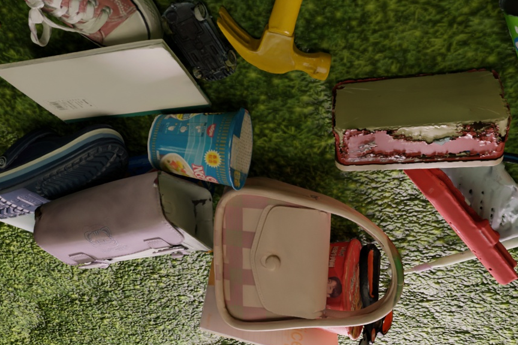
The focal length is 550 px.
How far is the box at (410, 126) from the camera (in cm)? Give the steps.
Edge pixels: (332, 128), (510, 115)
Actual span ≈ 18.6 cm
Span in the image = √((510 - 332)² + (128 - 115)²) = 178 px
Distance from the camera = focal length · actual span / span in the image = 550 · 18.6 / 178 = 57.5 cm
